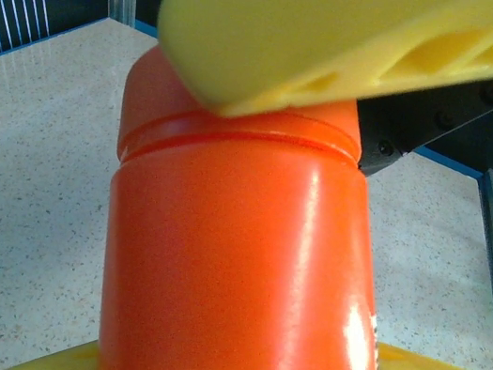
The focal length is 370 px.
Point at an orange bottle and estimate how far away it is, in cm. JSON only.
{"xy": [237, 331], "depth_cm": 5.1}
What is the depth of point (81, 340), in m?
0.274
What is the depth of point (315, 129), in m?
0.058
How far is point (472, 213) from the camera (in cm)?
51.2
